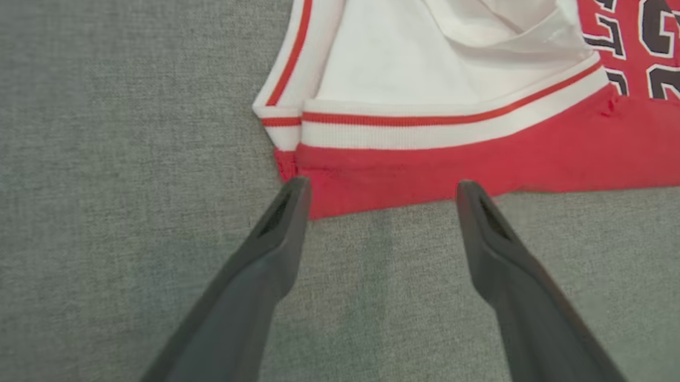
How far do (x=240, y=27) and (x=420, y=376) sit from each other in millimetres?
165

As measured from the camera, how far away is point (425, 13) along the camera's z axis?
6.04 inches

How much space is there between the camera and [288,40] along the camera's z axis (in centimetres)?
14.6

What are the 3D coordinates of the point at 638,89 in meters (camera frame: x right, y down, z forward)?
(0.173, -0.059, 0.190)

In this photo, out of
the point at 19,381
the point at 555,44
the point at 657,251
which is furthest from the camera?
the point at 657,251

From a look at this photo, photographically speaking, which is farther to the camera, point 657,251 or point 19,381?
point 657,251

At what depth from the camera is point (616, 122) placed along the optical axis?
0.571 ft

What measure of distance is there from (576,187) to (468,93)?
0.257 feet

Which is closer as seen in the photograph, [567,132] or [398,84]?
[398,84]

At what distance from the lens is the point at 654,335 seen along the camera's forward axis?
0.650 ft

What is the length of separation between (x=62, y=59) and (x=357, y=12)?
11.0 centimetres

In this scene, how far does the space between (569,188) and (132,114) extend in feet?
0.646

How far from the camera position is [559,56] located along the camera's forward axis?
0.525ft

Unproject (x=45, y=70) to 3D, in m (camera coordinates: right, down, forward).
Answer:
(-0.102, -0.042, 0.127)

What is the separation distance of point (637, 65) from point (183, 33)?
240mm

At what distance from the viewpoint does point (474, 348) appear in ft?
0.540

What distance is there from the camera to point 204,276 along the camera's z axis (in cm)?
13.6

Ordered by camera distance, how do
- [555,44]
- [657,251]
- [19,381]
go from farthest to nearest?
1. [657,251]
2. [555,44]
3. [19,381]

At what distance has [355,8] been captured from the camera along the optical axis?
147 mm

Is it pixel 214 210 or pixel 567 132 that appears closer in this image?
pixel 214 210

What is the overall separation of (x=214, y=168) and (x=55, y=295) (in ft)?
0.216

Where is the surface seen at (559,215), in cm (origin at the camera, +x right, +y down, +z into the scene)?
(11.1, 1.3, 17.5)

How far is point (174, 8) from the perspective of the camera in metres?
0.139
